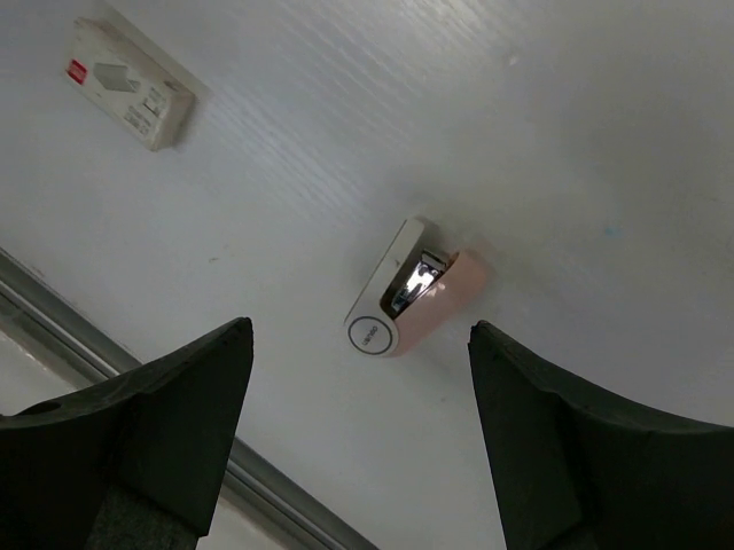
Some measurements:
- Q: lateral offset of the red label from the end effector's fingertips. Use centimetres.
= left 13.2
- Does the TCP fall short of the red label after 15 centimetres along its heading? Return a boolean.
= false
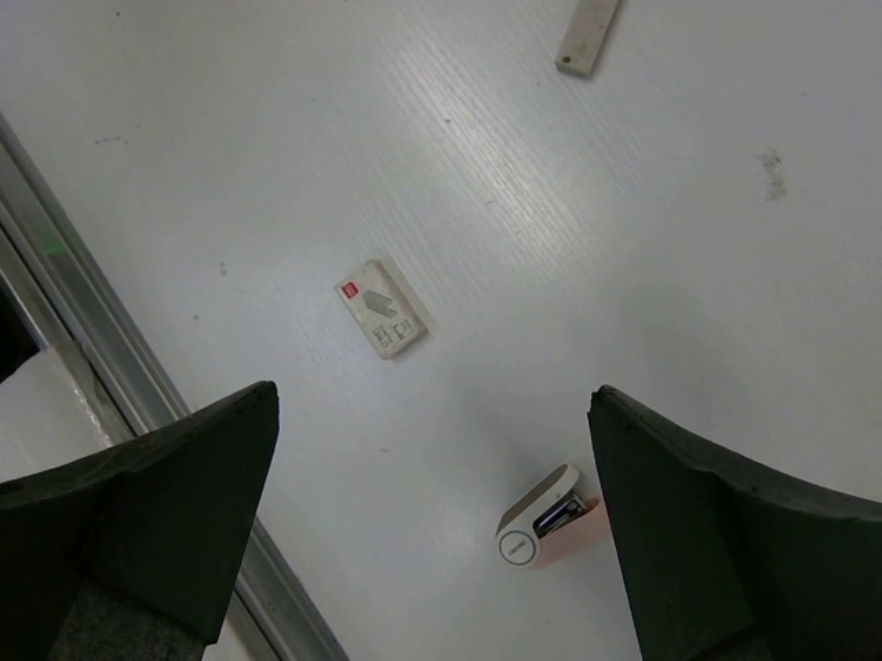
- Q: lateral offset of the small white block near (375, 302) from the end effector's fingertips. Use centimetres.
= left 4.2
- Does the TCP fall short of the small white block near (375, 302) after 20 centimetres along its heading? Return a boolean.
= false
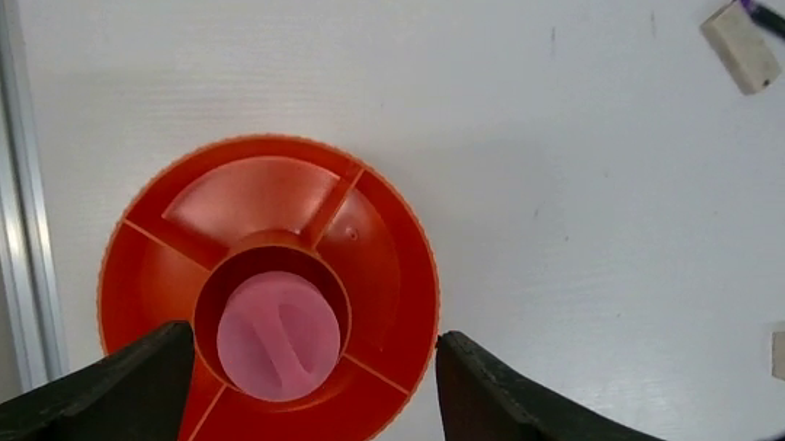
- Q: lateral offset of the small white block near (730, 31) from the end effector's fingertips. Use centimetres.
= right 24.1
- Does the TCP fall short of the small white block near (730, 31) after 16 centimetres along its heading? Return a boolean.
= true
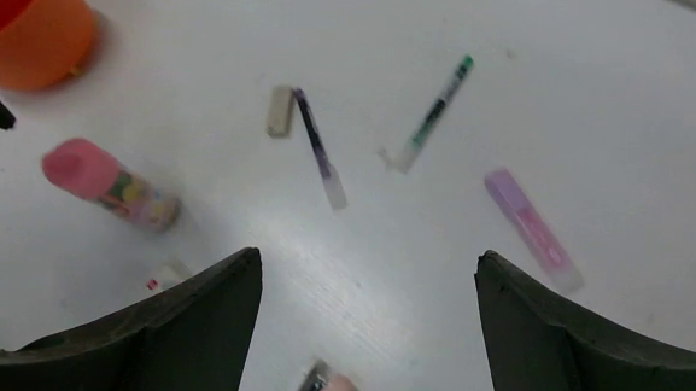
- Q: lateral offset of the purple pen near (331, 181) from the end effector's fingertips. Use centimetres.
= left 4.8
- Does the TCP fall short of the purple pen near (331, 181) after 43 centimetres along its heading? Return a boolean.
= false
